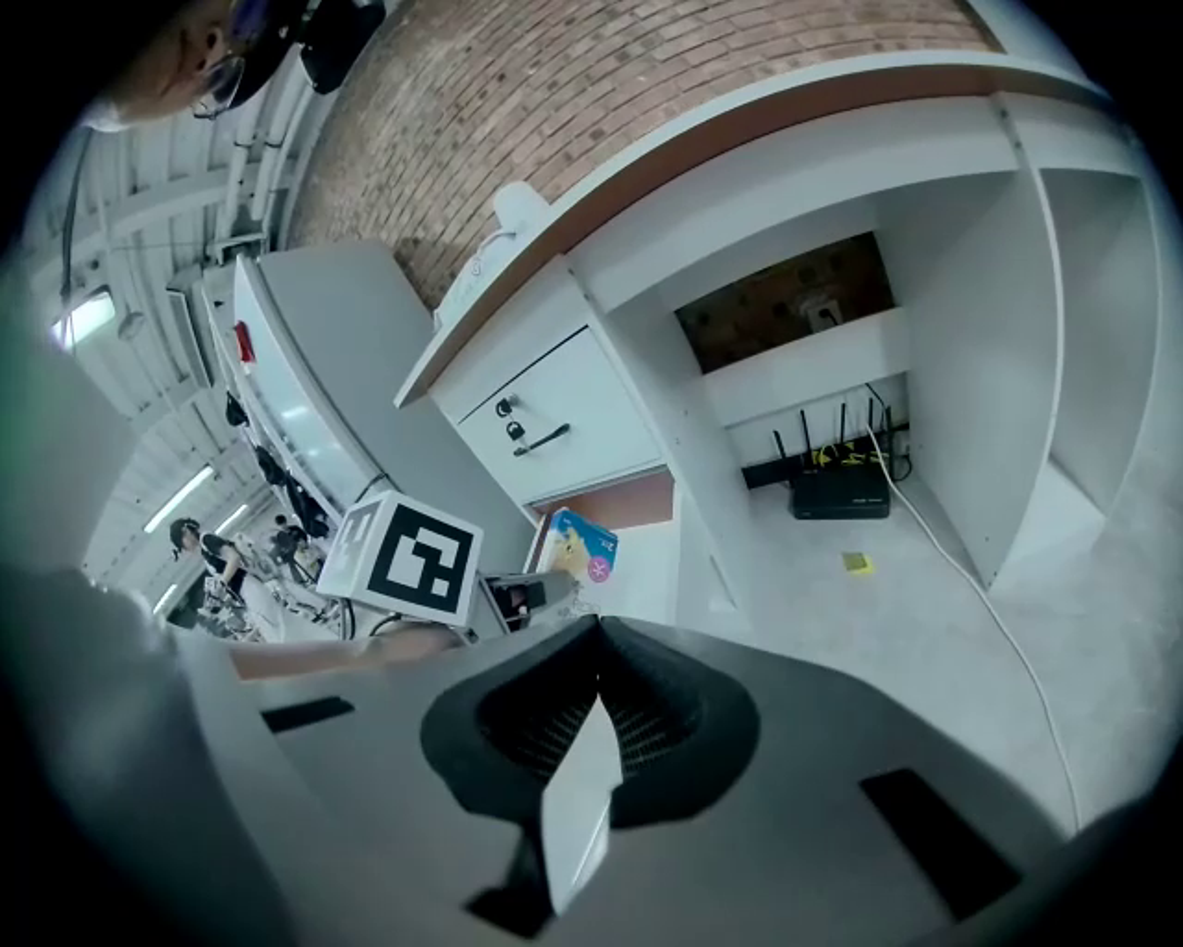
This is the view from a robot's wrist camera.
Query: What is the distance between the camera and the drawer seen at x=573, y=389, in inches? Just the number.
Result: 13.4
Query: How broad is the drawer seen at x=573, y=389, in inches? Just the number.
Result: 7.2
